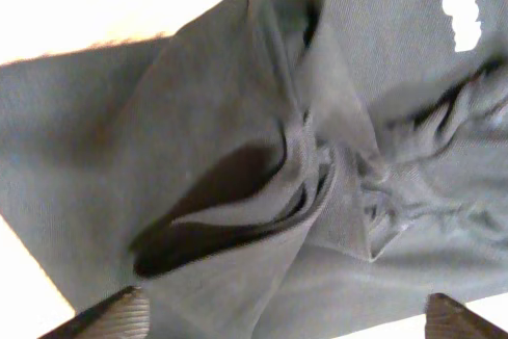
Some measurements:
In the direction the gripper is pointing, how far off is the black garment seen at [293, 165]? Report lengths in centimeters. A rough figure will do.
7
